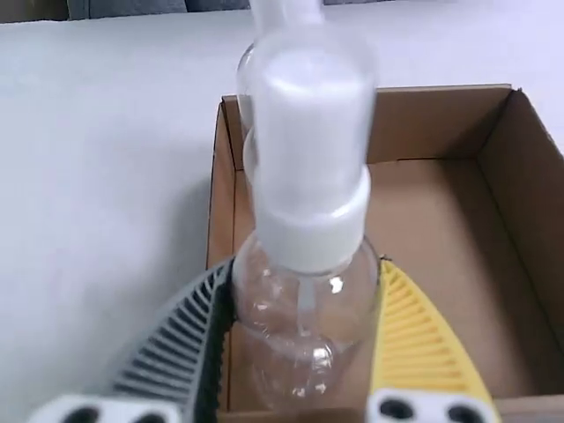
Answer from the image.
Need depth of the surface at column 167, row 381 from the camera.
Answer:
8.5 centimeters.
What's the 3D distance the capped bottle located at column 304, row 300 to the surface at column 22, row 30?
Answer:
44.9 centimeters.
Can you measure the surface at column 495, row 359 to the surface at column 81, row 76?
Answer:
36.7 centimeters.
Camera-wise, the surface at column 495, row 359 or the capped bottle located at column 304, row 300, which is closer?
Answer:
The capped bottle located at column 304, row 300.
Does the surface at column 109, row 405 lie beyond 3 centimeters of the camera? Answer yes or no.
Answer:
Yes.
Given the surface at column 81, row 76 and the surface at column 22, row 30, return the one closer to the camera.
Answer:
The surface at column 81, row 76.
How far from the camera would you say the surface at column 100, row 307 is?
Answer:
20.5 centimeters.
Report the depth value at the surface at column 241, row 400.
Answer:
16.4 centimeters.
